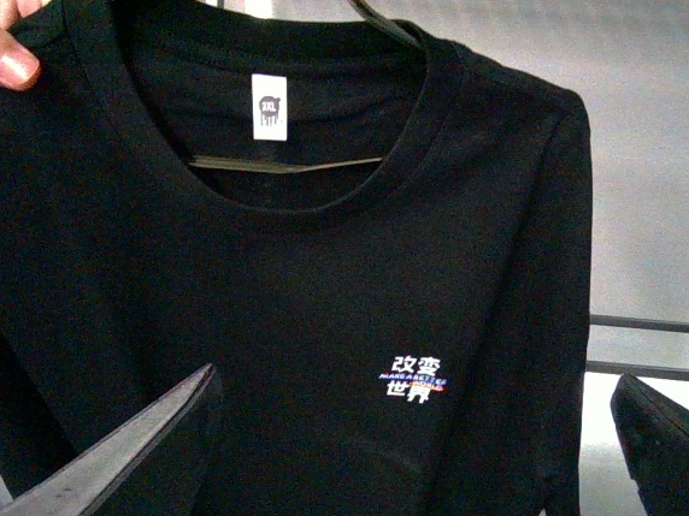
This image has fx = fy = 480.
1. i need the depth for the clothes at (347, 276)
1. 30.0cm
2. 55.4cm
1. 30.0cm
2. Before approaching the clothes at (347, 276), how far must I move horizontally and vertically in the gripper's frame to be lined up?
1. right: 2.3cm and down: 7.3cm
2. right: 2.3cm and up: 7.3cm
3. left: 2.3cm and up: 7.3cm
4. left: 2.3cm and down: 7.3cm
4. left: 2.3cm and down: 7.3cm
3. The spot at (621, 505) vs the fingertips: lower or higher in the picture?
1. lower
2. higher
1. lower
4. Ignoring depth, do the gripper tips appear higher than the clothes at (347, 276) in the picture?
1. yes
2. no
2. no
